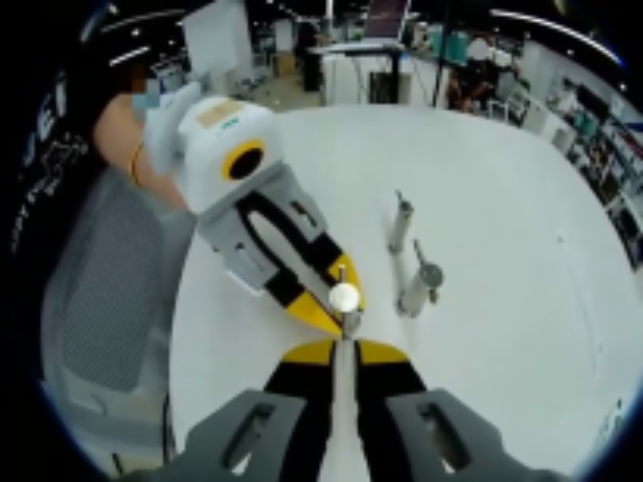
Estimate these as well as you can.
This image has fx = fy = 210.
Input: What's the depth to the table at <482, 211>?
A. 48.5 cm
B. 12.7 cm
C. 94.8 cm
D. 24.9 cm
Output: D
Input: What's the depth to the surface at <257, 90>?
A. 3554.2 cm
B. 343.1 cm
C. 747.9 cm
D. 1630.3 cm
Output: B
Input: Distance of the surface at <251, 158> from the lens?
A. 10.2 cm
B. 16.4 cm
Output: A
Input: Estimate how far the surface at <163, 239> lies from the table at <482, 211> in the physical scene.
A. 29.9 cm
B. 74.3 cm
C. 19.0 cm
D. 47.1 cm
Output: D
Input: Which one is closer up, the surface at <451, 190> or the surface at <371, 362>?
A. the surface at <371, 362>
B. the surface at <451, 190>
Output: A
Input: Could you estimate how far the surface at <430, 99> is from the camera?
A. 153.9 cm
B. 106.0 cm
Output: A
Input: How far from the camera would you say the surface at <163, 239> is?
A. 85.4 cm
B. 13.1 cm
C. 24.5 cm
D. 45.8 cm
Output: C
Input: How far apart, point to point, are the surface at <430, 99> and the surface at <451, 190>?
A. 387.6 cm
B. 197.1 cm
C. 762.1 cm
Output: B
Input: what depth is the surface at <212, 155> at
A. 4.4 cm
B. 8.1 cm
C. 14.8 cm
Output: B
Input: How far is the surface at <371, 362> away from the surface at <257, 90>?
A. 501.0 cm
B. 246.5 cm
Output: A
